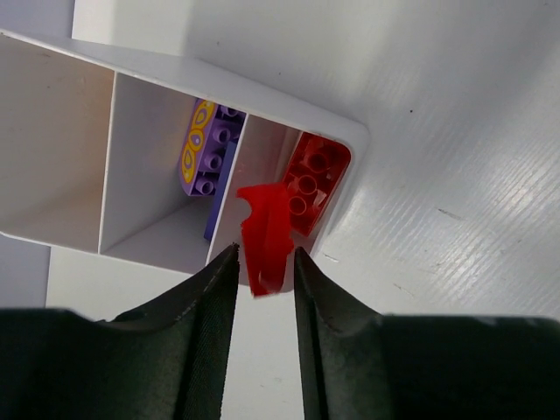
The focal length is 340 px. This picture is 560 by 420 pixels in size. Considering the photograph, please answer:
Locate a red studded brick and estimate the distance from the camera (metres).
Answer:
(311, 179), 0.197 metres

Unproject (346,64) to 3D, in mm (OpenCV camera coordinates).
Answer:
(41, -91, 210)

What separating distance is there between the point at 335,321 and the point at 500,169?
0.179 meters

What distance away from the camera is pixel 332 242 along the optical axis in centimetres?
25.4

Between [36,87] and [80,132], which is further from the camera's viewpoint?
[80,132]

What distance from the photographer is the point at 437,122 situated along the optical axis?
0.203m

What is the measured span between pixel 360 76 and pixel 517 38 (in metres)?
0.082

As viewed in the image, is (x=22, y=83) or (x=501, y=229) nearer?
(x=22, y=83)

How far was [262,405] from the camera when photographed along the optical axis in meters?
0.343

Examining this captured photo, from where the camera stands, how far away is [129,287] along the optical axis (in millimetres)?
354

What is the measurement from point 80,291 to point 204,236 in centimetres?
26.2

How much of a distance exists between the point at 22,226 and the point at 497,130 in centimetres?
26.2

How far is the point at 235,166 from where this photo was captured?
15.7 cm

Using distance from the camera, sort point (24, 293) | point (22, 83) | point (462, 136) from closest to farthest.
point (22, 83) → point (462, 136) → point (24, 293)

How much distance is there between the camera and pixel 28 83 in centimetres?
15.2

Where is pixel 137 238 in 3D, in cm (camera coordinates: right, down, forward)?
(-8.1, 1.5, 19.5)

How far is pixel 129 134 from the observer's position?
0.157 meters

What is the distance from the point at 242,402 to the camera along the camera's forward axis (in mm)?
352
